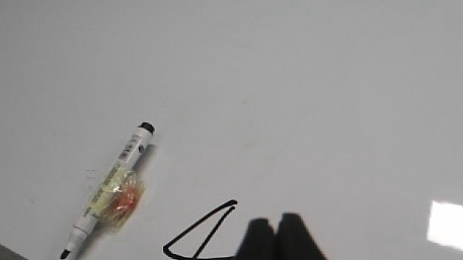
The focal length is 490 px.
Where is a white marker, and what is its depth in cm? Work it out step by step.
Position in the image: (98, 202)
Edge pixels: (63, 258), (150, 124)
Size in pixels = √((150 - 63)² + (258 - 124)²) = 160 px
True size ≈ 13.0 cm
Distance from the camera = focal length × true size / size in pixels = 490 × 13.0 / 160 = 39.8 cm
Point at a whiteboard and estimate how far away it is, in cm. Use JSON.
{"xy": [349, 58], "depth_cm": 45.9}
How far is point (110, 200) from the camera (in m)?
0.41
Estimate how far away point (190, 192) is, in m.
0.42
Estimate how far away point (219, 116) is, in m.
0.46
